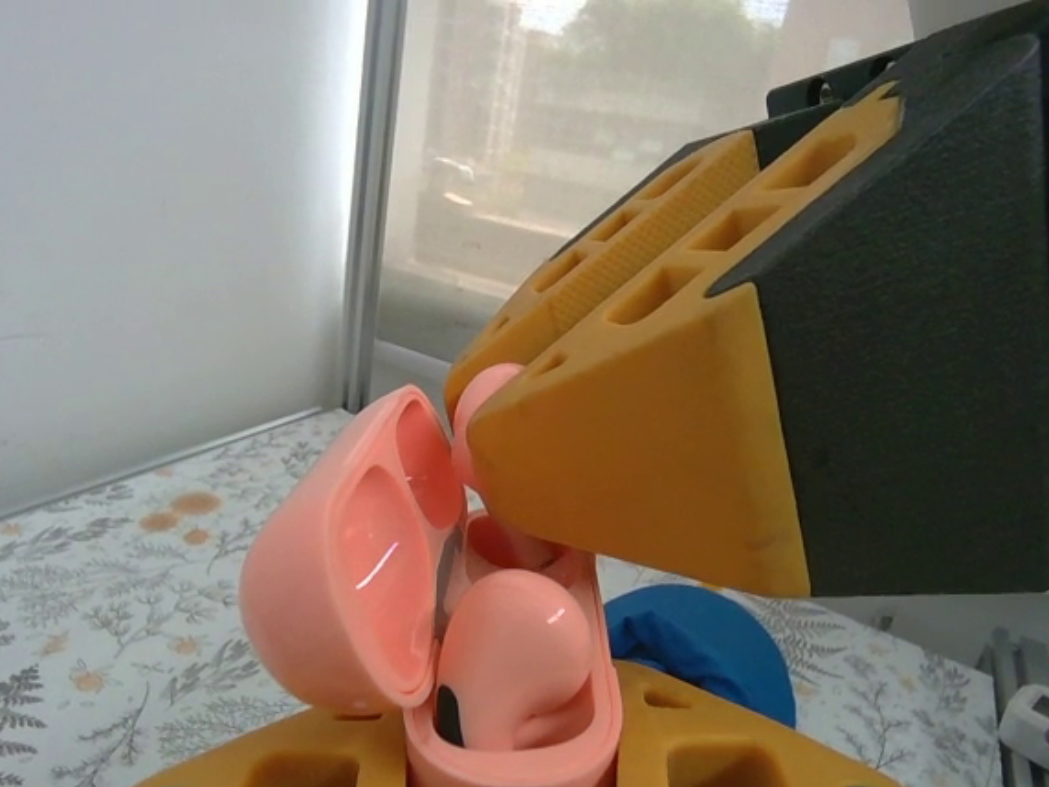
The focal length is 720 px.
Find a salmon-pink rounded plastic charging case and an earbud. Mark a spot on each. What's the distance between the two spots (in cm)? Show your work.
Salmon-pink rounded plastic charging case: pixel (342, 567), depth ≈ 6.3 cm
Earbud: pixel (516, 646), depth ≈ 6.8 cm
Difference across the image ≈ 1.7 cm
Depth difference = 6.8 - 6.3 = 0.5 cm
Total distance = √(difference across the image² + depth difference²) = √(1.7² + 0.5²) = 1.8 cm
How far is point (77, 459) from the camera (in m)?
0.669
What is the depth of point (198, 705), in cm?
42.7
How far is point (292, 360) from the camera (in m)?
0.863
